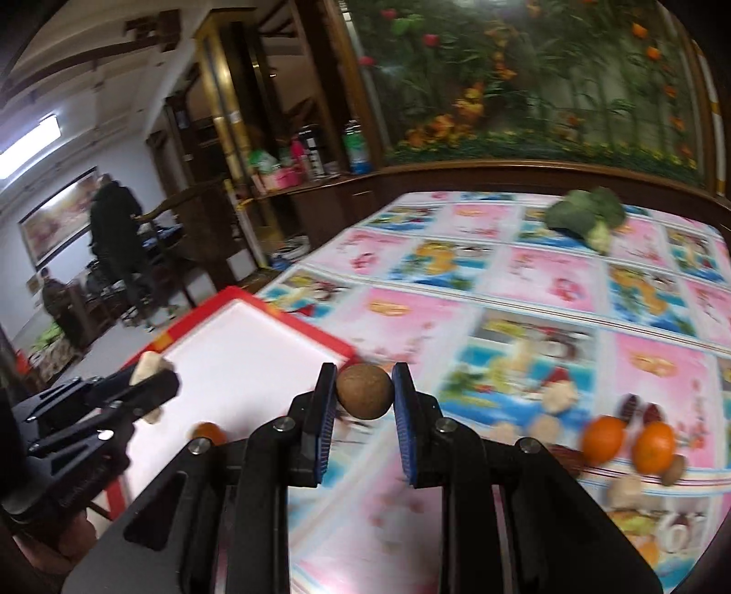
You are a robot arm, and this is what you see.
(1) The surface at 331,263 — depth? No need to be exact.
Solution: approx. 44 cm
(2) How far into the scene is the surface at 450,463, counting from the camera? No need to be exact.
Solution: approx. 6 cm
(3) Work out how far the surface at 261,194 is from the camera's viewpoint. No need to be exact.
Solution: approx. 188 cm
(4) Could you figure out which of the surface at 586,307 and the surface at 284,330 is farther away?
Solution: the surface at 284,330
